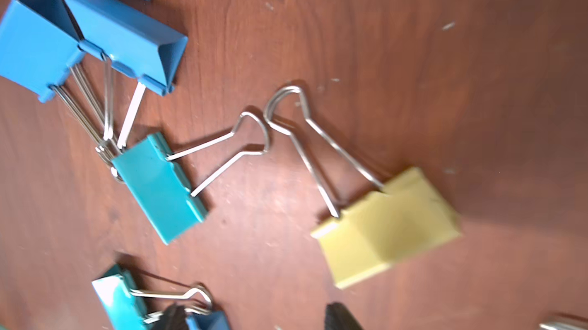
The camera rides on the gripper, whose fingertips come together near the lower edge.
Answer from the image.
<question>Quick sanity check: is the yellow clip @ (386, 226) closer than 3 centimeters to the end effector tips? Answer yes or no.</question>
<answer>No</answer>
